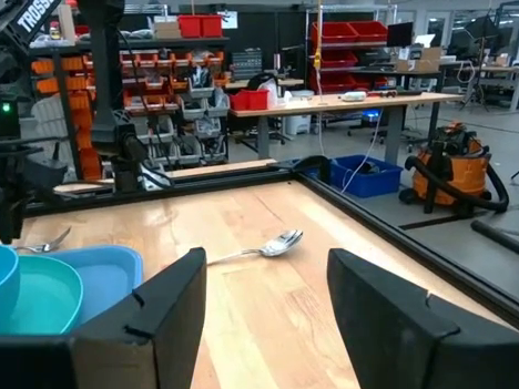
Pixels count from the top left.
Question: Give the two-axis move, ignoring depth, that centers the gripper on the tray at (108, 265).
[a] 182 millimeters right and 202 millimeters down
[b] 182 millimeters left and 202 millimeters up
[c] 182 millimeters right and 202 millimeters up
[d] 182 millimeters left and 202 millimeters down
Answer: d

